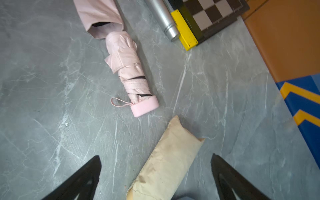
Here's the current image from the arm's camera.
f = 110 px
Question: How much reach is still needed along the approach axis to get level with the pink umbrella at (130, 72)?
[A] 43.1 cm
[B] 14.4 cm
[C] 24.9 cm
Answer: B

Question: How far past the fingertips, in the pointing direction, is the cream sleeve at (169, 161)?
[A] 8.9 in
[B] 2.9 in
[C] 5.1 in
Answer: B

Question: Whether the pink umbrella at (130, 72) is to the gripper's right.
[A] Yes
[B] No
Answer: B

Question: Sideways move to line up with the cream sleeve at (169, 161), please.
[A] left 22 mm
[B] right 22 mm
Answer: B

